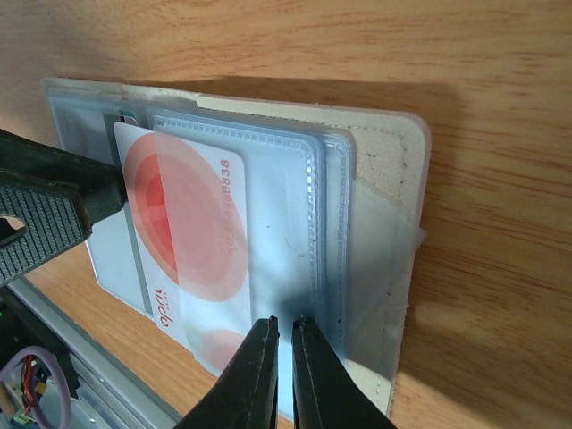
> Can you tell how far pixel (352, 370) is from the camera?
~9.4 centimetres.
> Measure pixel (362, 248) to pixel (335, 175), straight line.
~1.7 centimetres.
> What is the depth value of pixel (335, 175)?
~7.3 centimetres.
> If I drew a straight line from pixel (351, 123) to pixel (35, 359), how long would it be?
~39.6 centimetres.
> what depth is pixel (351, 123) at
~7.0 centimetres.
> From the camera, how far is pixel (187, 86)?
~9.9 centimetres.
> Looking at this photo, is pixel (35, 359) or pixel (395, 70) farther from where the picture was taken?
Pixel (35, 359).
